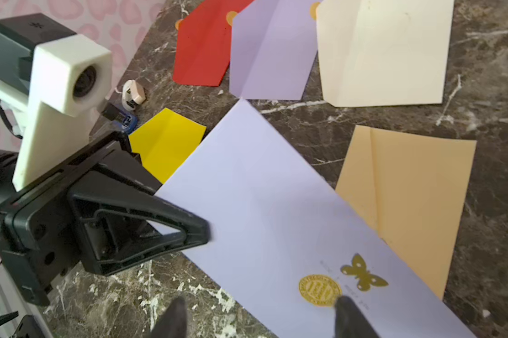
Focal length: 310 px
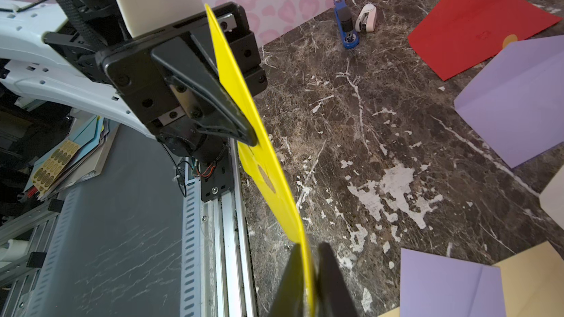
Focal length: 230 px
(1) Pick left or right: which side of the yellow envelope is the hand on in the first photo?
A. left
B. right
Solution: A
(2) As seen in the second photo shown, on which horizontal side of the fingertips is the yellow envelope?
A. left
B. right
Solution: B
